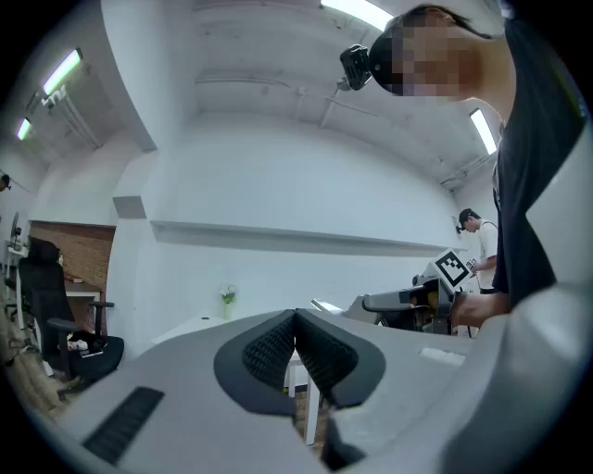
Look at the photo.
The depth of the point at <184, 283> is 0.98 m.
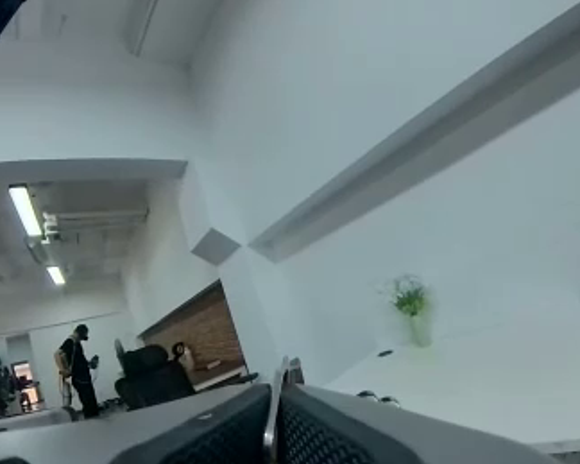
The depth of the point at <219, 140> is 1.72 m.
